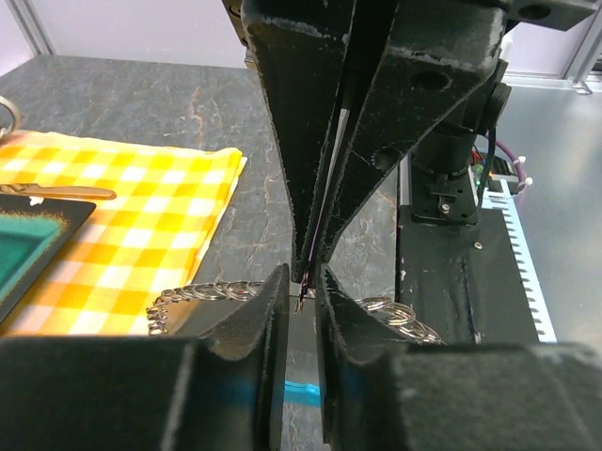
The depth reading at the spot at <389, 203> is 16.6in.
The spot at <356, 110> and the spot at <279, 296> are 2.2in apart.
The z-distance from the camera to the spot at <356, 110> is 3.8in.
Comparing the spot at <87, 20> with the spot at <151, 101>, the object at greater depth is the spot at <87, 20>.
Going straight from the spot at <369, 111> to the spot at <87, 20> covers 32.7in.
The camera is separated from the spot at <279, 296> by 4.3in.
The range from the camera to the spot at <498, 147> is 19.2in.
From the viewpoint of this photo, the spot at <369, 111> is 3.5in away.
